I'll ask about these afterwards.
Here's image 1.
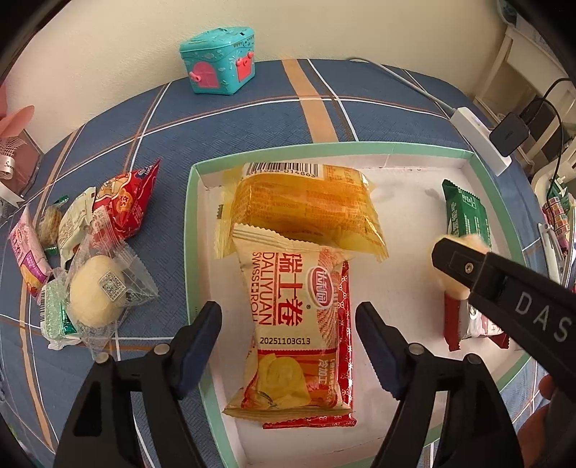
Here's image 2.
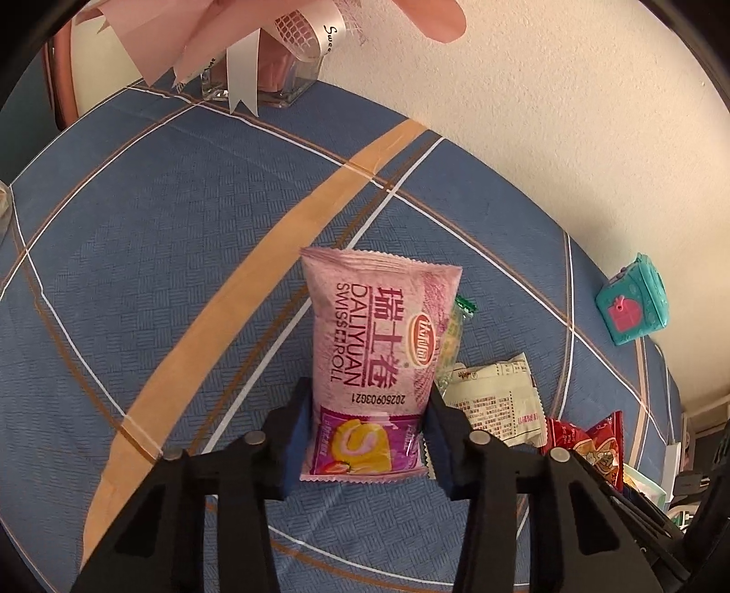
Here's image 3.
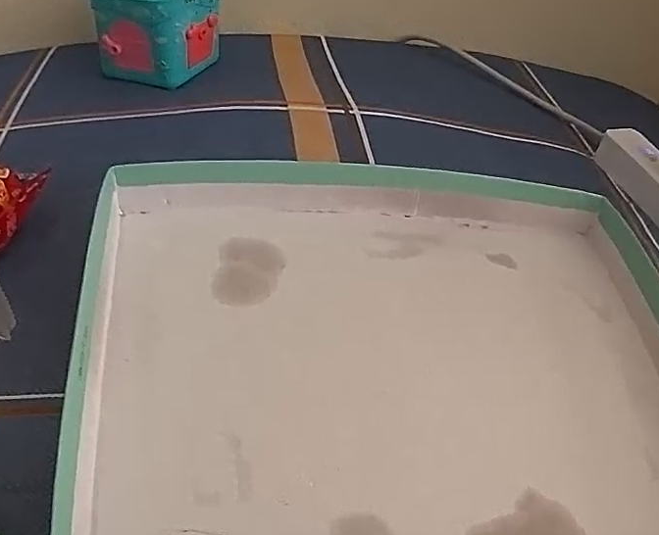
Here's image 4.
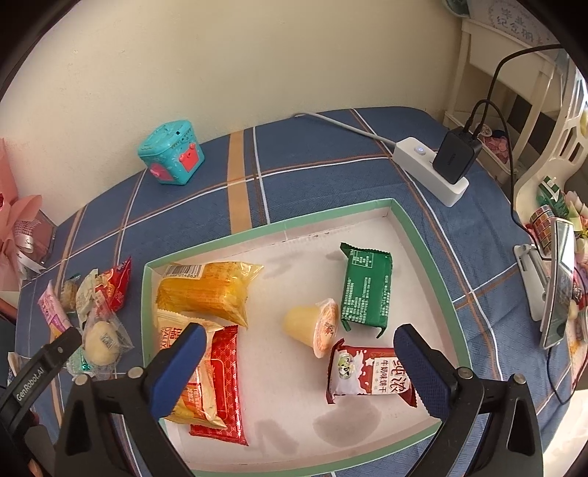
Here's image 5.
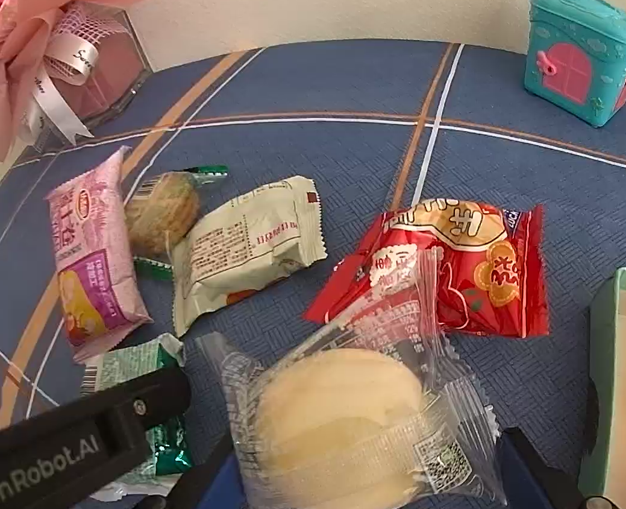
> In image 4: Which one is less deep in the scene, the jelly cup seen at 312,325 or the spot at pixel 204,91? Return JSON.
{"result": "jelly cup seen at 312,325"}
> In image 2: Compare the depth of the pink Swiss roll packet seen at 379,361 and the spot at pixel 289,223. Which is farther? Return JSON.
{"result": "spot at pixel 289,223"}
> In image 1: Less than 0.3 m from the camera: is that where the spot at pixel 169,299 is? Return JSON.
{"result": true}
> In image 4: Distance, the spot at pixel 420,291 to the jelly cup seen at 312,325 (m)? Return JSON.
{"result_m": 0.121}
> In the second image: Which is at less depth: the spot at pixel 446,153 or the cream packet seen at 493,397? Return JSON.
{"result": "cream packet seen at 493,397"}
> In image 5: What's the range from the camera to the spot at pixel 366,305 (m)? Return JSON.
{"result_m": 0.116}
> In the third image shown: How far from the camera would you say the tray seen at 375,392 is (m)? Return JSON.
{"result_m": 0.248}
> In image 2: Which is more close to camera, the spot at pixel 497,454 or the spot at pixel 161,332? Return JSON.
{"result": "spot at pixel 497,454"}
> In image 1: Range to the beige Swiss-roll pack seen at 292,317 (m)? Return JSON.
{"result_m": 0.090}
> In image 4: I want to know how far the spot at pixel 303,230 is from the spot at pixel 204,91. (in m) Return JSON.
{"result_m": 0.303}
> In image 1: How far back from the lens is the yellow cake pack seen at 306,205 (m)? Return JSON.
{"result_m": 0.112}
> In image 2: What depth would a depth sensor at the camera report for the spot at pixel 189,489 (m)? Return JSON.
{"result_m": 0.054}
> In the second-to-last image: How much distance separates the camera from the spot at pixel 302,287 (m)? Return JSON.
{"result_m": 0.216}
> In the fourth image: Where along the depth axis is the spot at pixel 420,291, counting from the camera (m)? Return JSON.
{"result_m": 0.202}
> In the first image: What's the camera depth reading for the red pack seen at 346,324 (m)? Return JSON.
{"result_m": 0.127}
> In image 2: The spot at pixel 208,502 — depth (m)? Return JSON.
{"result_m": 0.094}
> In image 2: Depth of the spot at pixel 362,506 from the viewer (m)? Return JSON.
{"result_m": 0.114}
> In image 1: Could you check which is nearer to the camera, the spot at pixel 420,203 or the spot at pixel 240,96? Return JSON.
{"result": "spot at pixel 420,203"}
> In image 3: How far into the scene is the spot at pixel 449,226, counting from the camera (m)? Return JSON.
{"result_m": 0.339}
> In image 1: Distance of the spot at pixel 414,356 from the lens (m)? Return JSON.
{"result_m": 0.065}
